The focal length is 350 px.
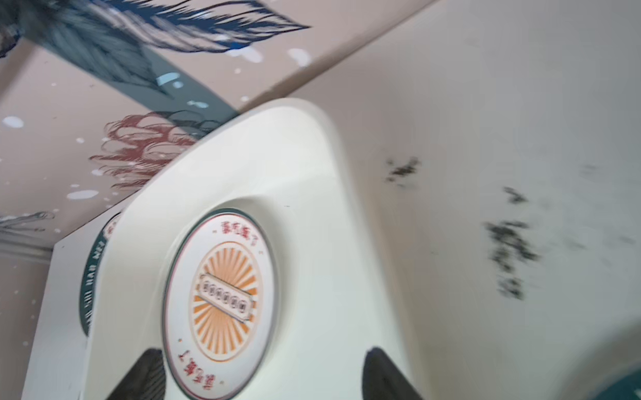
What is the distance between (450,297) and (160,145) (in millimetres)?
420

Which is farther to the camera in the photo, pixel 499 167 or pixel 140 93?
pixel 140 93

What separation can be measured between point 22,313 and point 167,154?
1.727 ft

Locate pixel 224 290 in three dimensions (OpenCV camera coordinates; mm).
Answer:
(-102, 87, 360)

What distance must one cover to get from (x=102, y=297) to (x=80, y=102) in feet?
0.756

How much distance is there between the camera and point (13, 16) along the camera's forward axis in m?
0.283

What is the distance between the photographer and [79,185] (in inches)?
21.58

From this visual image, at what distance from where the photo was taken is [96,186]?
559 millimetres

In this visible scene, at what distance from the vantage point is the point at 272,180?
359mm

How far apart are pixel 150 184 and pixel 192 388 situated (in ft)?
0.647

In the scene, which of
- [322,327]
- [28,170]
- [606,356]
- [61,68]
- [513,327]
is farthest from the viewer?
[28,170]

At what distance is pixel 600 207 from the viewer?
23.5 centimetres

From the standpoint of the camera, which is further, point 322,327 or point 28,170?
point 28,170

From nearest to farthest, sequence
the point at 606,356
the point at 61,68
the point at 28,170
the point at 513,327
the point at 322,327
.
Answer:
the point at 606,356 < the point at 513,327 < the point at 322,327 < the point at 61,68 < the point at 28,170

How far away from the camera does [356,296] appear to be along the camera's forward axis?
11.52 inches

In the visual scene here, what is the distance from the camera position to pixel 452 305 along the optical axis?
25.9 centimetres

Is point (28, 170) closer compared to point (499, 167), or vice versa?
point (499, 167)

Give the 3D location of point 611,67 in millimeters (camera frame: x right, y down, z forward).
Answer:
(181, -80, 249)

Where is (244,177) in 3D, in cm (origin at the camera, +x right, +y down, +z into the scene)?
(-8.2, -2.3, 36.0)

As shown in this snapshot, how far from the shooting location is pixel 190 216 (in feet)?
1.327

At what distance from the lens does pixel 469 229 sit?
0.267m

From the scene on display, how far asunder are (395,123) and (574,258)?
5.91 inches

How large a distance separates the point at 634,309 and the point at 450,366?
0.324 feet
